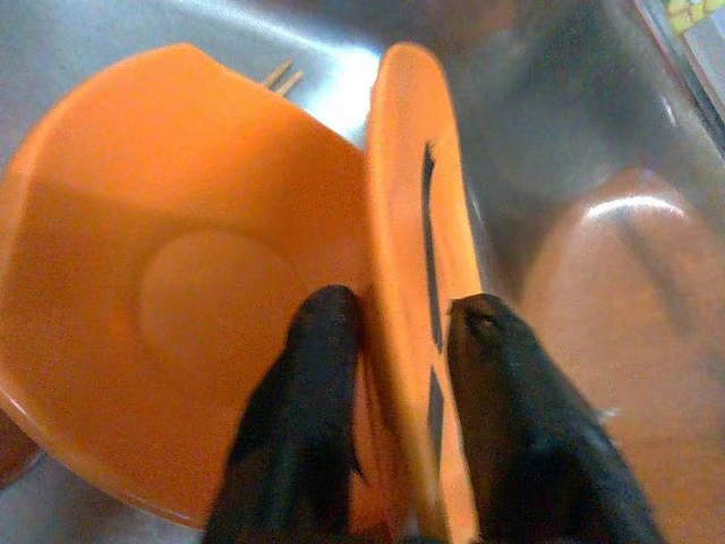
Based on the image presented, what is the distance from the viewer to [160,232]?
158 millimetres

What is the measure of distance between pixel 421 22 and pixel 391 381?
28.0cm

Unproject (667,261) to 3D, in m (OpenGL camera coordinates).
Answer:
(0.155, 0.005, -0.233)

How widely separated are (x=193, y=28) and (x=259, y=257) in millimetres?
150

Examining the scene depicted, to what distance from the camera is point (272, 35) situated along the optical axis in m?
0.270

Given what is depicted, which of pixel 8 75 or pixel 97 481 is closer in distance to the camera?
pixel 97 481

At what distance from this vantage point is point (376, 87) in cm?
10.1

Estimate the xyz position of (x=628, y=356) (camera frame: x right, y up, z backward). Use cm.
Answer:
(14.0, -4.5, -24.3)

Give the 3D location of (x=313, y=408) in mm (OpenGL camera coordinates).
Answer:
(-7, -19, -63)

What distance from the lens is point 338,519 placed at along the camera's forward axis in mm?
64

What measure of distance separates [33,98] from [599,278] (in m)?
0.288

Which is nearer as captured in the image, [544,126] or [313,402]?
[313,402]

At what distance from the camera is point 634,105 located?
9.72 inches

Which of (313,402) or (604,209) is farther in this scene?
(604,209)

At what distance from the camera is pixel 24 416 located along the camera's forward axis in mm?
84

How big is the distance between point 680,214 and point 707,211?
1.1cm

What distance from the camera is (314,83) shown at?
289 millimetres

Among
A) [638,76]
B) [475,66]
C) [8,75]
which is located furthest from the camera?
[475,66]

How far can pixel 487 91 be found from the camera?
0.992ft

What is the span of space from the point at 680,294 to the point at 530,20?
17.7 cm

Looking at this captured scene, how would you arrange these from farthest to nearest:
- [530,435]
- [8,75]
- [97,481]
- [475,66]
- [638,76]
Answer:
[475,66] > [638,76] > [8,75] > [97,481] > [530,435]

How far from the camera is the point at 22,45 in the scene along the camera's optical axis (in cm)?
19.0

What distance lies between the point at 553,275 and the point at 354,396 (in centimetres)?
24.1
